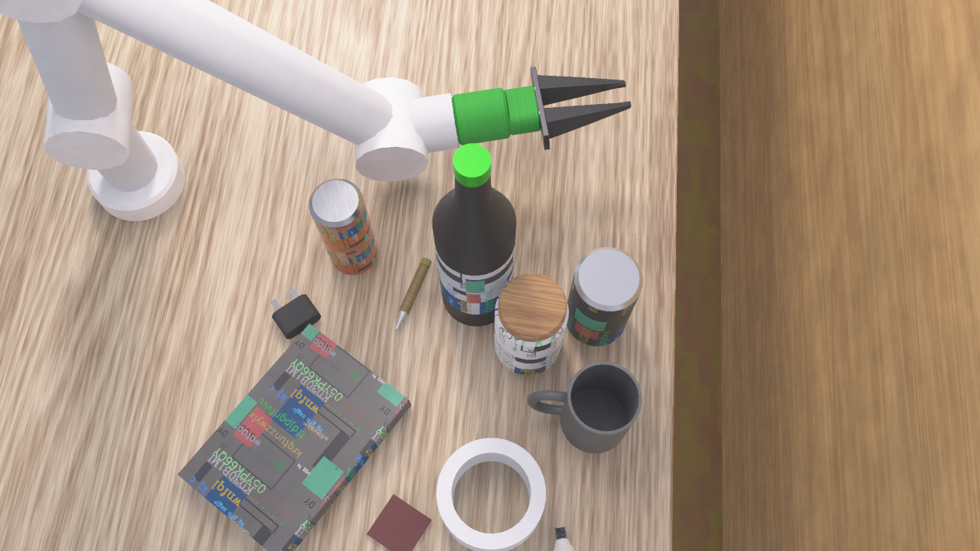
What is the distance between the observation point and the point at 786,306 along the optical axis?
4.686ft

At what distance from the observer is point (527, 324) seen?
0.846 m

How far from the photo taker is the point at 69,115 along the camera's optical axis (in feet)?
2.805

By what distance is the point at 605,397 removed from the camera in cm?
94.7

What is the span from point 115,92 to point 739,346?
1.211m

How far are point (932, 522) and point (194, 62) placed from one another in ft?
2.674

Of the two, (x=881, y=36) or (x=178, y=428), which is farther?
(x=881, y=36)

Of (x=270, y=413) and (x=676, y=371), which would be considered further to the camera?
(x=676, y=371)

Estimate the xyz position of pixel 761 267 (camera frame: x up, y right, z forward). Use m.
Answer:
(0.014, 0.475, 1.595)

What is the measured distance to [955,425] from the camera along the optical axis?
86.2cm

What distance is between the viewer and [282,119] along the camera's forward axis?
3.519 ft

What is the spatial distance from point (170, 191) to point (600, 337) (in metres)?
0.498

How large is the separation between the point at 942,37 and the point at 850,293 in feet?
1.117

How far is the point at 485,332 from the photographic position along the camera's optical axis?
3.205 ft

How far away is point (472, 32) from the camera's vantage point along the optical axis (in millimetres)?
1117

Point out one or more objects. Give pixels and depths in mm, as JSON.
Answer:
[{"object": "can", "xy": [344, 226], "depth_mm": 880}, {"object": "tile", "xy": [399, 526], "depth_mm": 900}]

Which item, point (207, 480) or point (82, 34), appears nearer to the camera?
point (82, 34)

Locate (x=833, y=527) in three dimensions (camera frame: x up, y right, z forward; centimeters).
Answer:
(-31.9, 43.4, 115.3)
